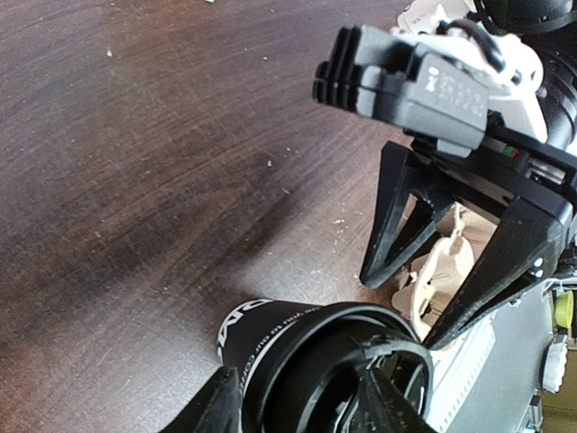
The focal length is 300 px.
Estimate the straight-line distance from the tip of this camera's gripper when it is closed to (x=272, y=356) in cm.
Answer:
1.3

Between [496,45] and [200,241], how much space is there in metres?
0.188

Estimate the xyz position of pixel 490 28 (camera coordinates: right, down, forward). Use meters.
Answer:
(0.102, -0.103, 0.113)

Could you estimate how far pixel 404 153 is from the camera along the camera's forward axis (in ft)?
0.471

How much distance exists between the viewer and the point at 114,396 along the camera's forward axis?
0.150 meters

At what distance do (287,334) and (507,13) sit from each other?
6.80 inches

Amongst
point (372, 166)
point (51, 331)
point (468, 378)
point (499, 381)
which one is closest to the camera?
point (51, 331)

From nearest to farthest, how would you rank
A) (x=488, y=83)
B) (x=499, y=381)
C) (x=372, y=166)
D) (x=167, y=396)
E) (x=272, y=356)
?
1. (x=488, y=83)
2. (x=272, y=356)
3. (x=167, y=396)
4. (x=372, y=166)
5. (x=499, y=381)

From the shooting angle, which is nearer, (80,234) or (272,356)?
(272,356)

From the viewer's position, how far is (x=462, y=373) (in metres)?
0.334

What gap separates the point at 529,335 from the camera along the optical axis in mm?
492

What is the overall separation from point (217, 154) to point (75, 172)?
10.0 centimetres

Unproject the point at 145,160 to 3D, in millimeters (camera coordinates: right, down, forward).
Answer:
(-99, -43, 180)

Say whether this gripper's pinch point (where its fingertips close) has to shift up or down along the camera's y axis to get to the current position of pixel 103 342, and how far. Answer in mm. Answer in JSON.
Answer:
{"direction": "down", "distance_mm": 20}

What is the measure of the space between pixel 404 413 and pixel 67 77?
0.838 ft

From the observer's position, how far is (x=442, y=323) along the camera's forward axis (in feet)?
0.391

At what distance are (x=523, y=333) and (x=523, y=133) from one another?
0.572 m

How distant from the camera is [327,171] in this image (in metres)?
0.253

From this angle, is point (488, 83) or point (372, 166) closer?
point (488, 83)

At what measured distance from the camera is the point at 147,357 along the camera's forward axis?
16.6 cm

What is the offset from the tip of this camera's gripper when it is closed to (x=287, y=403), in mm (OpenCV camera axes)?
(-4, 6, -5)

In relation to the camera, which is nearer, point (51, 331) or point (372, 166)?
point (51, 331)

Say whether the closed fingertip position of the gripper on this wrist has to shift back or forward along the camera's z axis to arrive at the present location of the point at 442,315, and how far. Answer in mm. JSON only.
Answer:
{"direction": "forward", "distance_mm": 27}

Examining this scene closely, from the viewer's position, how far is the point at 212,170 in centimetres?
20.3

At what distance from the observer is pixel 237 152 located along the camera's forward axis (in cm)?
21.4

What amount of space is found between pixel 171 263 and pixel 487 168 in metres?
0.183

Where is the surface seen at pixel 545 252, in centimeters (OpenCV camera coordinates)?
(9.3, 1.0, 8.6)
